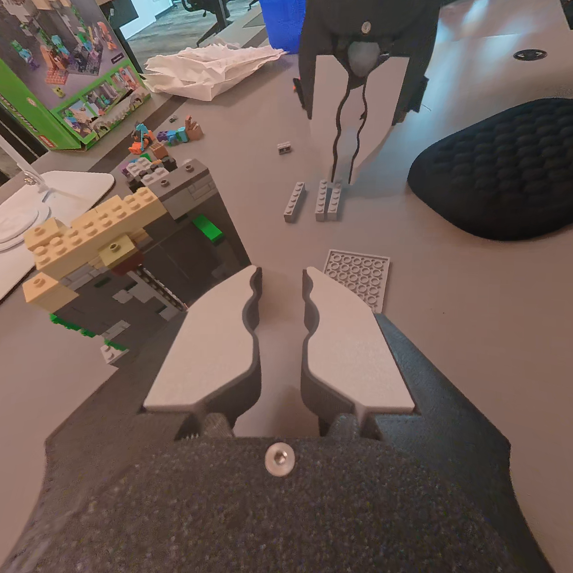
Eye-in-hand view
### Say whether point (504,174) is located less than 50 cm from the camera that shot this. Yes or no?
yes

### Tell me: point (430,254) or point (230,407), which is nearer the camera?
point (230,407)

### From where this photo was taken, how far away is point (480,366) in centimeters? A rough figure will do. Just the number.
15

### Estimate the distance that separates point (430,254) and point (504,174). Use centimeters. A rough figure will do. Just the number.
9

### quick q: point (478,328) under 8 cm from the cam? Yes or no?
no

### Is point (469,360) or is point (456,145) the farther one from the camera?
point (456,145)

